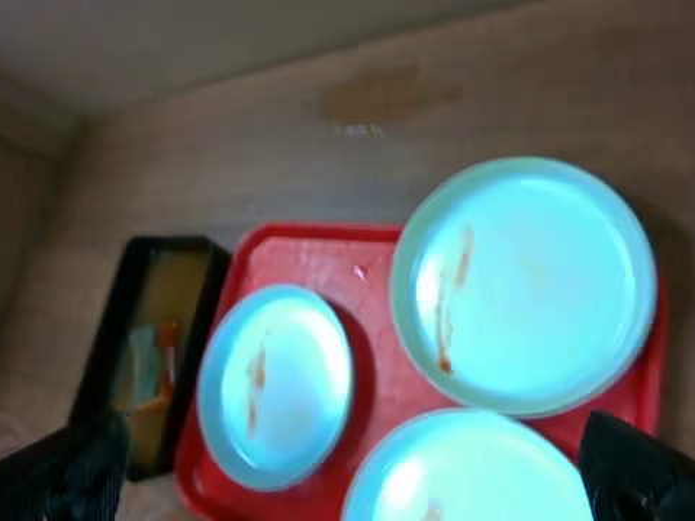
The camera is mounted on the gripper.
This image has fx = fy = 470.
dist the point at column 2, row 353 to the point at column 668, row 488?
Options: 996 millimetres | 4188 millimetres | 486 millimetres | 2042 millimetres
996 millimetres
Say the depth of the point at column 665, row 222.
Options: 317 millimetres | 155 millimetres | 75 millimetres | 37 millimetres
317 millimetres
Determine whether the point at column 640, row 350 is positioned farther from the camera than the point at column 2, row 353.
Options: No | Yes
No
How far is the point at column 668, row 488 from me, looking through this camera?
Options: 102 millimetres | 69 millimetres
69 millimetres
